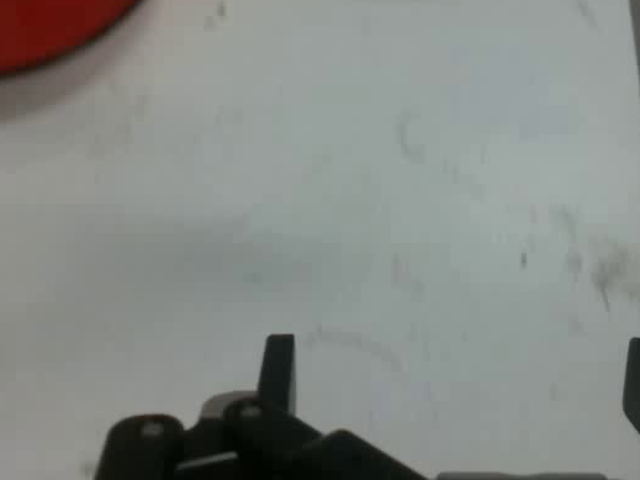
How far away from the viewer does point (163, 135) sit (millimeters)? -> roughly 461mm
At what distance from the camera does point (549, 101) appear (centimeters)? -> roughly 47.7cm
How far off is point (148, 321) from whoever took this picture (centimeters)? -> roughly 42.4cm
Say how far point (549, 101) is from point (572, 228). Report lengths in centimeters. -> roughly 8.7cm
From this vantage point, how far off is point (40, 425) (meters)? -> roughly 0.405m
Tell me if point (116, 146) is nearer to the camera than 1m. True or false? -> true
